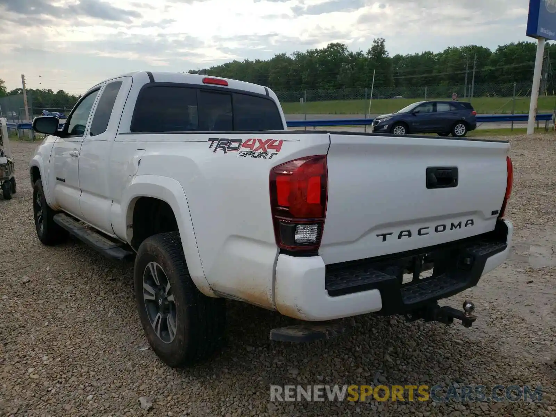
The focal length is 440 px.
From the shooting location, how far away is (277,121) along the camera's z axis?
4.46 metres

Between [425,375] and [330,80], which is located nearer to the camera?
[425,375]

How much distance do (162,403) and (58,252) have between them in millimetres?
3531

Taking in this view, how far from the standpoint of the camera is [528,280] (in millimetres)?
4359

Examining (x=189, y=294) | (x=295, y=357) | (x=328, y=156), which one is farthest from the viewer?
(x=295, y=357)

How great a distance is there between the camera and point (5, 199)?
9.13 metres

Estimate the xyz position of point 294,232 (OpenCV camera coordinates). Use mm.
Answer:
(78, 112, 2027)

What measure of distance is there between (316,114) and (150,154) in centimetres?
2967

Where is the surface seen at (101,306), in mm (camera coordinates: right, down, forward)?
(-1578, 873, 3887)

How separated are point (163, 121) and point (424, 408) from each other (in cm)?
293

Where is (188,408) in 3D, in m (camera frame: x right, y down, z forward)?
(-0.52, 1.17, 2.54)

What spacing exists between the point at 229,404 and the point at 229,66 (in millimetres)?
71587

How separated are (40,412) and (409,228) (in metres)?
2.38

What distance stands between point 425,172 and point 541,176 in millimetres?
8819

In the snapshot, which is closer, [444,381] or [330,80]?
[444,381]

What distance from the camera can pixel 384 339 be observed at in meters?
3.31

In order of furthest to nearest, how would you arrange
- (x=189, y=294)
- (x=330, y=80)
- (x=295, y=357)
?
(x=330, y=80)
(x=295, y=357)
(x=189, y=294)

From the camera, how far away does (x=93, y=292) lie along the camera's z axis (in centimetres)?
418

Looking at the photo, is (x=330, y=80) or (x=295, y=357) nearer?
(x=295, y=357)

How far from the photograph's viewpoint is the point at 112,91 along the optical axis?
3959mm

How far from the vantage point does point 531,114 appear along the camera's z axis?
18.3m

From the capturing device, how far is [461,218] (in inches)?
107

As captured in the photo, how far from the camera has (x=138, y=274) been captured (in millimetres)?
3078
